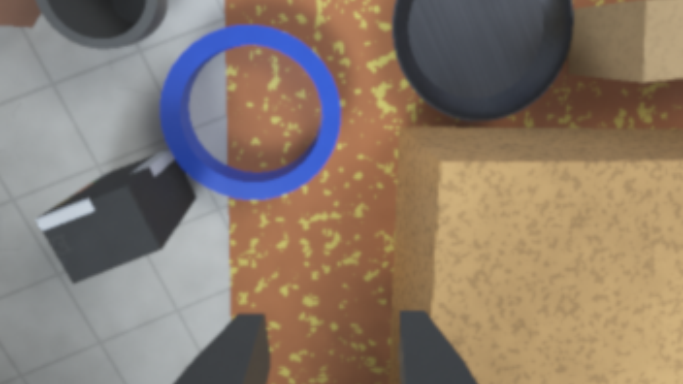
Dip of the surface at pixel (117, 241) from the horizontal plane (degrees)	0 degrees
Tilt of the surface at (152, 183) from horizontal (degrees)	90 degrees
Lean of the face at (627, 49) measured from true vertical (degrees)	0 degrees
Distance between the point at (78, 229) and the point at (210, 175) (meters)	0.07 metres
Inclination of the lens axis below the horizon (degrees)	73 degrees
